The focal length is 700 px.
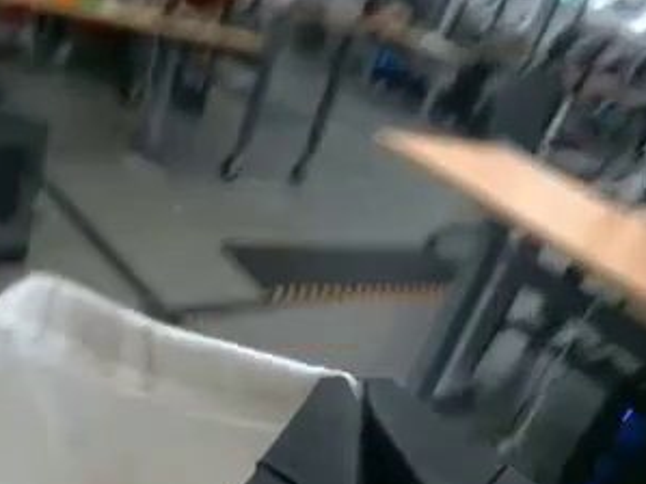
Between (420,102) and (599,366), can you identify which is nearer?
(599,366)

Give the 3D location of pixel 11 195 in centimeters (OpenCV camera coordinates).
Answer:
(-101.3, -15.0, 224.9)

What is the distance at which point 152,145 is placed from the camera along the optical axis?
3.662m

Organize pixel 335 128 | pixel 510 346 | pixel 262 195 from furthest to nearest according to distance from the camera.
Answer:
pixel 335 128
pixel 262 195
pixel 510 346

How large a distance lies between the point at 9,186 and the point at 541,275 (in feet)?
5.996

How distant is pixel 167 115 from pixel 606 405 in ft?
9.420

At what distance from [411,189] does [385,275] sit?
4.951 feet

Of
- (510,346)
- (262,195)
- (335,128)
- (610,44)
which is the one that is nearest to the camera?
(510,346)

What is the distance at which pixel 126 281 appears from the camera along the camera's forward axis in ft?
8.049

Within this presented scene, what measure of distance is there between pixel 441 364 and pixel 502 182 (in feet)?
2.216

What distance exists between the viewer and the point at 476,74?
5189mm

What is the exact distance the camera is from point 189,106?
434.5 cm

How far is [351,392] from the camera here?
3.92 inches

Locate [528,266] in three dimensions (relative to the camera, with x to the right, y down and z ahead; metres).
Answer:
(0.722, 0.091, 2.506)

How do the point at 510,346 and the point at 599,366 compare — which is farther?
the point at 510,346

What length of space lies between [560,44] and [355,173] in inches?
59.09

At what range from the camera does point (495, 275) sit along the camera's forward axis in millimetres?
2449

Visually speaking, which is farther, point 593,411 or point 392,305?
point 392,305

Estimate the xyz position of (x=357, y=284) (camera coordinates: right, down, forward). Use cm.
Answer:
(15.0, 19.0, 310.9)

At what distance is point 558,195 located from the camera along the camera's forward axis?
2095mm

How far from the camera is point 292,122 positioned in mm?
4622

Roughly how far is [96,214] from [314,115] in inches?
81.81

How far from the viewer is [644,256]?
183.6 cm
